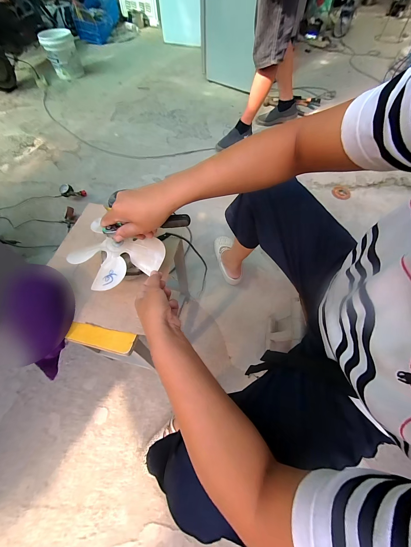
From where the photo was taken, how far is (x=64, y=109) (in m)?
1.556

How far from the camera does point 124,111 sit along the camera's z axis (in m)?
1.562

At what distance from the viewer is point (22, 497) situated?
1.982ft

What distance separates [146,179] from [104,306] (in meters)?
1.053

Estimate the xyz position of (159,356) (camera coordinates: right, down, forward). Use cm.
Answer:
(-5.9, 10.6, 28.2)

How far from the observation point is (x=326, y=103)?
171.4 centimetres

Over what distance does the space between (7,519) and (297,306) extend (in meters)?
0.951

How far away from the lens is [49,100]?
5.422 ft

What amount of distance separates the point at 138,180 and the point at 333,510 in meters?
1.403

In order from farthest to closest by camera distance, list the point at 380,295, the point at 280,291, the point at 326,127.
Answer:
the point at 280,291 → the point at 326,127 → the point at 380,295

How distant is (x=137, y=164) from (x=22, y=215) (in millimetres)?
657

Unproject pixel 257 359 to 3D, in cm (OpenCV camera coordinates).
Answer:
(18.6, 30.8, 78.7)

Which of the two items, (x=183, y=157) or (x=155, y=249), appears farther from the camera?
(x=183, y=157)

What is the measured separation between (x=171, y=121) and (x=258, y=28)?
0.767 meters

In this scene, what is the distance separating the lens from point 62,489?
0.616 meters

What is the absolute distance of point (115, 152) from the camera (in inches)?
55.29

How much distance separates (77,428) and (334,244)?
905 millimetres

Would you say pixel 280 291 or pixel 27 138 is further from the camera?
pixel 27 138

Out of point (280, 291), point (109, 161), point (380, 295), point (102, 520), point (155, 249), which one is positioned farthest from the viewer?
point (109, 161)

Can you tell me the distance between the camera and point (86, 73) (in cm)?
184.6

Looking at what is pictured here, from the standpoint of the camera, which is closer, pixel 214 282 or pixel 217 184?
pixel 217 184

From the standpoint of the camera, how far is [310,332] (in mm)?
478

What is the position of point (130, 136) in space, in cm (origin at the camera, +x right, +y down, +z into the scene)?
(-48.3, -88.6, 142.9)
